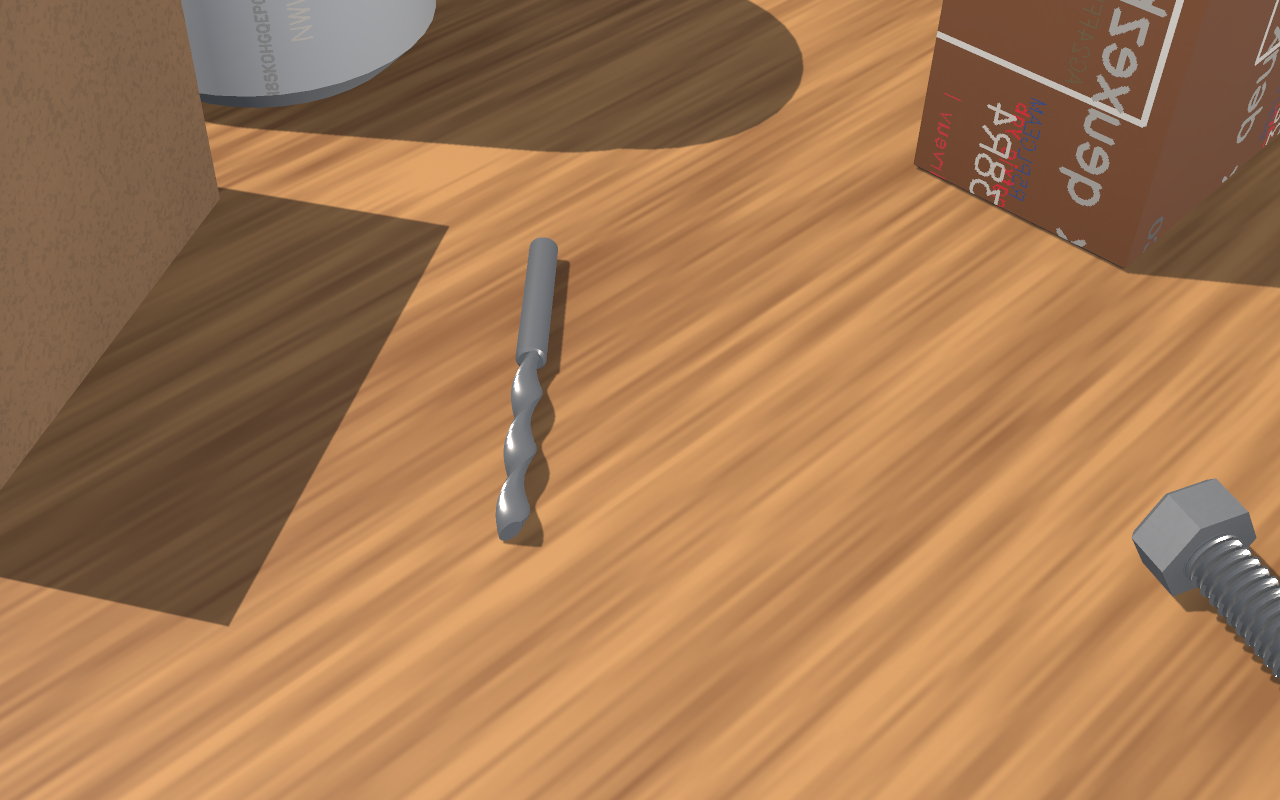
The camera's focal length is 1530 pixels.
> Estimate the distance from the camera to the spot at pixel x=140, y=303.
22.3 cm
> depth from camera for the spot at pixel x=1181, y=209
24.3 cm
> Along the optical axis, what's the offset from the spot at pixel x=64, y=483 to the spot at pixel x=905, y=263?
3.9 cm
